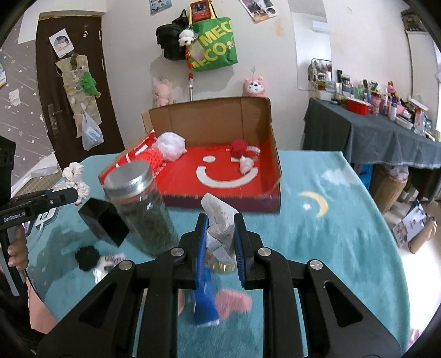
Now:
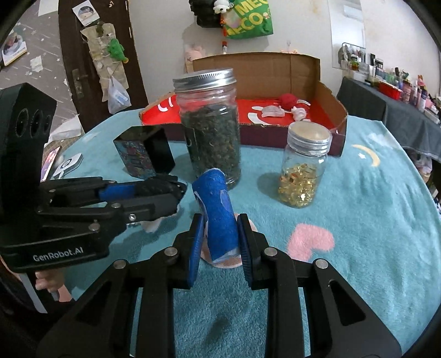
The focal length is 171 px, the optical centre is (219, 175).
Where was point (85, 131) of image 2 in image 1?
[62, 168]
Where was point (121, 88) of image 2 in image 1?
[94, 124]
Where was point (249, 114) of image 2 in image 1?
[198, 169]
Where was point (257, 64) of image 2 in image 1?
[208, 110]
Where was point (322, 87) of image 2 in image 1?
[271, 132]
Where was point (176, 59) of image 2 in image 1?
[145, 93]
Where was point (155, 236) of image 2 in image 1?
hidden
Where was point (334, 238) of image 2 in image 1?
[252, 301]
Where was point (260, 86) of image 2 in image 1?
[213, 133]
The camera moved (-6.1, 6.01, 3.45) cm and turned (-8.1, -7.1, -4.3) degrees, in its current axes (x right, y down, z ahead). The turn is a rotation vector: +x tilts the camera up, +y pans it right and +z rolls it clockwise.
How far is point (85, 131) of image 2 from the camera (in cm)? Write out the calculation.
Match in image 1: (62, 168)
Lens distortion: too large to triangulate
Estimated depth ≈ 98.8 cm
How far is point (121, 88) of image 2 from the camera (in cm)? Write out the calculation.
Match in image 1: (94, 124)
Lens distortion: too large to triangulate
Estimated depth ≈ 110.8 cm
